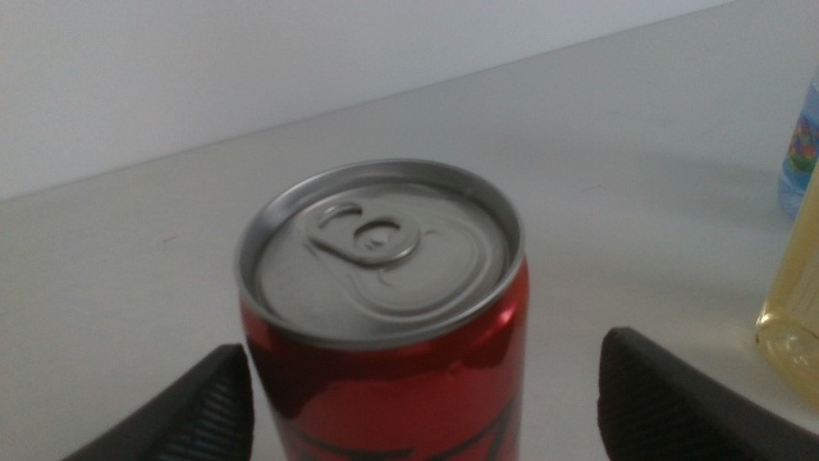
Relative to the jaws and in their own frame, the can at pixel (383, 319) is 0.008 m left, 0.023 m up and 0.015 m back.
